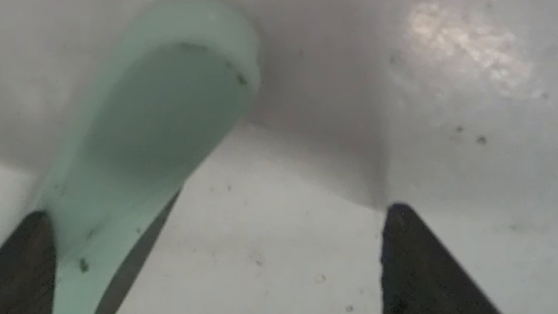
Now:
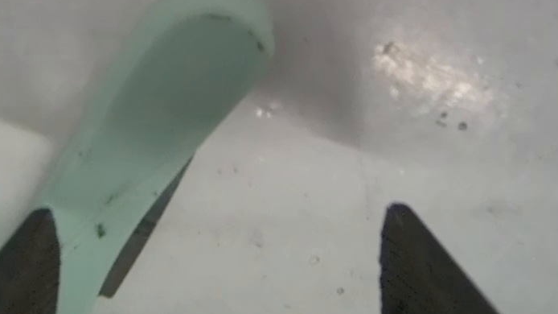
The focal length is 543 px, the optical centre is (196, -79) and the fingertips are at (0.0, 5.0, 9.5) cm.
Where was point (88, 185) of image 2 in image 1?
[68, 219]
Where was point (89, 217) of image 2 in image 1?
[71, 251]
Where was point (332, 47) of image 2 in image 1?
[330, 59]
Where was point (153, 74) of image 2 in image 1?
[128, 98]
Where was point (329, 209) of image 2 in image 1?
[333, 227]
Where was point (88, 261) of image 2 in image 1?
[75, 293]
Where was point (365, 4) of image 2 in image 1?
[366, 11]
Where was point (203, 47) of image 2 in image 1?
[178, 78]
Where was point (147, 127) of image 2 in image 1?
[125, 161]
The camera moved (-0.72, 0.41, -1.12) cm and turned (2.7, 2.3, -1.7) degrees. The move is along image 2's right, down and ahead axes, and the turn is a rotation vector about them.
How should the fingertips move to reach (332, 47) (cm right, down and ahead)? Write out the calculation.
Match in image 1: (330, 59)
Lens distortion: small
Corrected for the turn = (330, 59) rotated by (-2.7, -2.3, 1.7) degrees = (304, 89)
Disparity in y = 89 - 47 = 42 px
Pixels from centre = 89 - (-79) = 168 px
Depth = (focal length * move down - pixels from centre * move ahead) / disparity = (543 * 0.41 - 168 * (-1.12)) / 42 = (222.63 - (-188.16)) / 42 = 410.79 / 42 = 9.8 cm
Right of the camera ~ 2.4 cm
Down from the camera ~ 2.1 cm
Offset = (right, down, depth) - fingertips = (2.4, 2.1, 9.8) - (0.0, 5.0, 9.5) = (2.4, -2.9, 0.3) cm
Between the fingers? no
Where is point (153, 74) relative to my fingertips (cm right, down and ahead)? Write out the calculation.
Match in image 1: (128, 98)
Lens distortion: small
Corrected for the turn = (128, 98) rotated by (-2.7, -2.3, 1.7) degrees = (99, 125)
Disparity in x = 99 - 153 = -54 px
Pixels from centre = 99 - 196 = -97 px
Depth = (focal length * move right - pixels from centre * move ahead) / disparity = (543 * (-0.72) - (-97) * (-1.12)) / (-54) = (-390.96 - 108.64) / (-54) = -499.6 / (-54) = 9.3 cm
Right of the camera ~ -0.8 cm
Down from the camera ~ 2.4 cm
Offset = (right, down, depth) - fingertips = (-0.8, 2.4, 9.3) - (0.0, 5.0, 9.5) = (-0.8, -2.6, -0.2) cm
Between the fingers? no
